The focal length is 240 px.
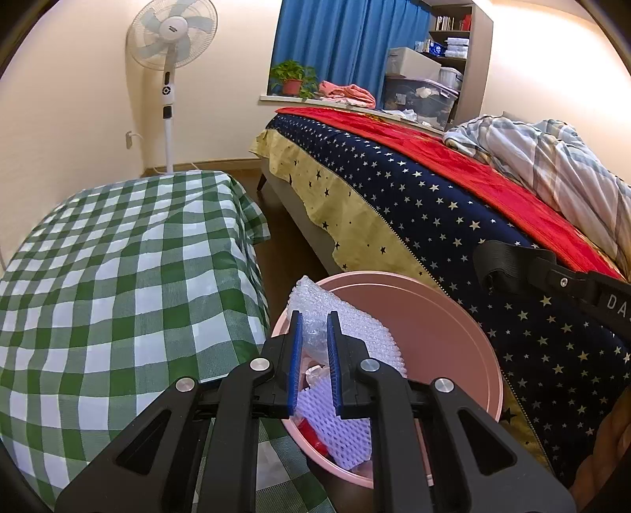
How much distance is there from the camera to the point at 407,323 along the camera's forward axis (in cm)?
31.3

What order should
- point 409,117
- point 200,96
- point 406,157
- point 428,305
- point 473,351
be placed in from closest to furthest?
point 473,351 → point 428,305 → point 406,157 → point 200,96 → point 409,117

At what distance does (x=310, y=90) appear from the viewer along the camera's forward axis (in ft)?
4.921

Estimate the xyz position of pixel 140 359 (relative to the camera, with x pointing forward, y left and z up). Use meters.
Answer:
(0.148, 0.144, -0.084)

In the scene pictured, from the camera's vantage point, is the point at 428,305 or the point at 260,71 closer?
the point at 428,305

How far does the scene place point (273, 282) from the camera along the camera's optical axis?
750mm

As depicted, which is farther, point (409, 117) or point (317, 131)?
point (409, 117)

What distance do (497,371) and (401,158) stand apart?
0.330 meters

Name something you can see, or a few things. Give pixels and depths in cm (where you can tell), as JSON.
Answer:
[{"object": "pink trash bin", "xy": [446, 316], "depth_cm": 27.4}, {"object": "bubble wrap sheet", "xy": [365, 328]}]

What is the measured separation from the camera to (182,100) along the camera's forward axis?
3.343ft

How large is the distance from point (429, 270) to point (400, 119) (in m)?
1.832

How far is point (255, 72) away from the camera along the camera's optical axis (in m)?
1.105

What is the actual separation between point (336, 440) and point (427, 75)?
2.722 meters

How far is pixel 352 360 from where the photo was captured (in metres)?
0.083

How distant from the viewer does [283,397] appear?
0.065m

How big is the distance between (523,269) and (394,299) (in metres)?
0.200

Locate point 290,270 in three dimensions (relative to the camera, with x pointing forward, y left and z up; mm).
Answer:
(802, 82, -42)

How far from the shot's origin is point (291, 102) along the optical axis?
132.2 cm
